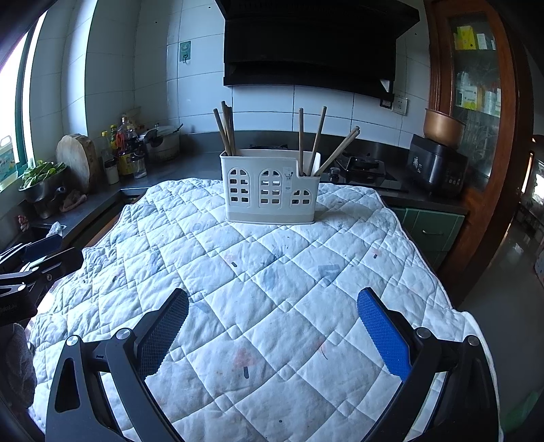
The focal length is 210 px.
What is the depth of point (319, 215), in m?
0.478
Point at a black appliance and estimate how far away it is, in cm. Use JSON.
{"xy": [435, 166], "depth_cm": 66.5}
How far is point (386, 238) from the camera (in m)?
0.404
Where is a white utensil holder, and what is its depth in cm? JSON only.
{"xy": [265, 189], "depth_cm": 40.1}
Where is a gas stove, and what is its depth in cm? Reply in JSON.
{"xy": [352, 171], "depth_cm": 83.5}
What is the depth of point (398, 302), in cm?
26.5
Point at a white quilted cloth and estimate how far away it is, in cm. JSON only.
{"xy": [272, 293], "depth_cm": 29.0}
